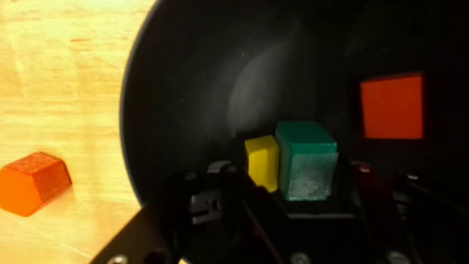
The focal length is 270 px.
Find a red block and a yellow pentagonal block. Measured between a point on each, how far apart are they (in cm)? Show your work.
Red block: pixel (391, 92), depth ≈ 13.9 cm
Yellow pentagonal block: pixel (261, 146), depth ≈ 15.8 cm
Gap across the image ≈ 7.1 cm
Depth gap = 15.8 - 13.9 = 1.9 cm
Total distance = √(gap across the image² + depth gap²) = √(7.1² + 1.9²) = 7.3 cm
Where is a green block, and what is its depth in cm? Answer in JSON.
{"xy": [306, 144], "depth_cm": 13.9}
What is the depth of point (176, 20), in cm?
13.1
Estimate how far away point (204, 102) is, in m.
0.169
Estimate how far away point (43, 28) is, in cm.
18.1
